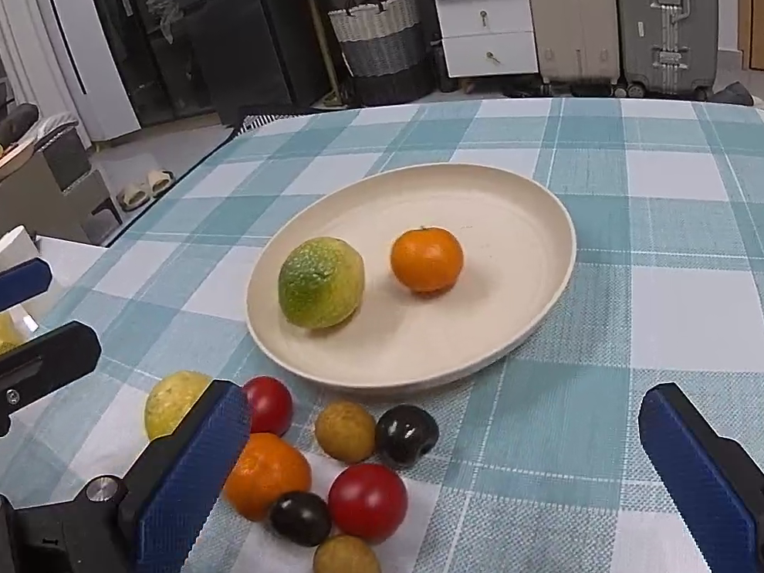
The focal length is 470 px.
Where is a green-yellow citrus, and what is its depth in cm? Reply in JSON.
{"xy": [321, 284], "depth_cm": 24.4}
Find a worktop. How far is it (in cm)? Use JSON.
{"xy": [694, 265], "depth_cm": 26.0}
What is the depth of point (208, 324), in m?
0.297
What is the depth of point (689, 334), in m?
0.222
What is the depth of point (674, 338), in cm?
22.3
